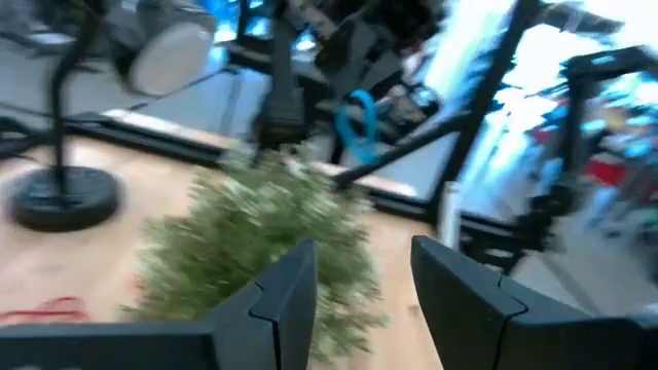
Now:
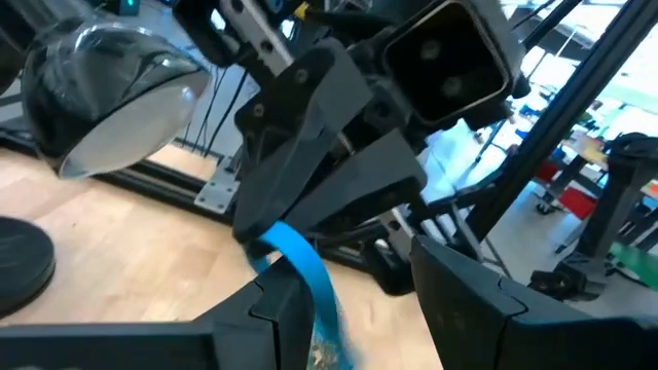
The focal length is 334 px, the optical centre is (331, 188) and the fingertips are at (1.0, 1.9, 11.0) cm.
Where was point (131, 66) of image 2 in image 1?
[166, 14]
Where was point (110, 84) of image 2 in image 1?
[154, 26]
